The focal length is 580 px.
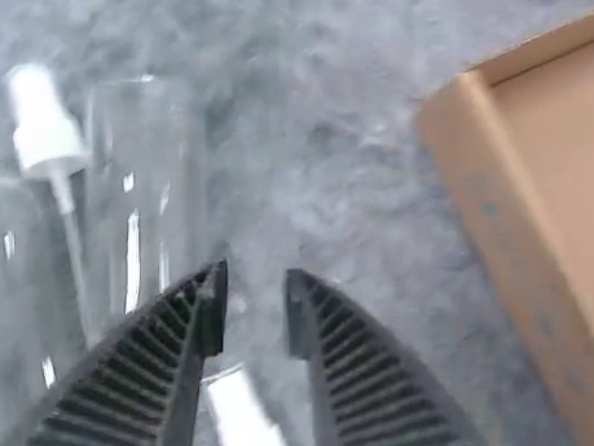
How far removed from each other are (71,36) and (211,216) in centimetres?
9.9

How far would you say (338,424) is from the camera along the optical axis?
8.9cm

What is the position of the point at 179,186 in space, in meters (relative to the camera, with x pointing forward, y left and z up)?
(0.237, 0.048, 0.015)

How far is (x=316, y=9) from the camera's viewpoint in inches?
10.23

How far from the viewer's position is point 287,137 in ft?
0.805

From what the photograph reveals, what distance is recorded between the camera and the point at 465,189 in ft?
0.737

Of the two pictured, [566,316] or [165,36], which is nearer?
[566,316]

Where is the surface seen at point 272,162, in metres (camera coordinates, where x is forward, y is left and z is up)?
(0.243, 0.010, 0.025)

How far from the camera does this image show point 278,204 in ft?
0.785

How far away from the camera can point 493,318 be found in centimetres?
24.0

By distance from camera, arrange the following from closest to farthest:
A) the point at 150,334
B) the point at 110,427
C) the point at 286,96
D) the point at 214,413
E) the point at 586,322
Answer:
the point at 110,427 → the point at 150,334 → the point at 586,322 → the point at 214,413 → the point at 286,96

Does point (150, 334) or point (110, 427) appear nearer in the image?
point (110, 427)

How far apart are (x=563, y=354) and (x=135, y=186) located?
0.171 metres

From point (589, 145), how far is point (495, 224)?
3.13 inches

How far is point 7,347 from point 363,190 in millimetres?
149

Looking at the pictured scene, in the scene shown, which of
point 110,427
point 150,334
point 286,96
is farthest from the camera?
point 286,96

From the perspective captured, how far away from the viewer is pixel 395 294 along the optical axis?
9.37 inches

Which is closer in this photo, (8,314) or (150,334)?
(150,334)

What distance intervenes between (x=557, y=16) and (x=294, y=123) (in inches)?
5.41

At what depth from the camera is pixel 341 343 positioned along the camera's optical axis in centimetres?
10.8

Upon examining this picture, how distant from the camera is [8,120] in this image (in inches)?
9.24

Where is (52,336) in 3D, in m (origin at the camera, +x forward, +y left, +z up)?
(0.221, 0.091, -0.042)

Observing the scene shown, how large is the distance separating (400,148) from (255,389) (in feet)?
0.379
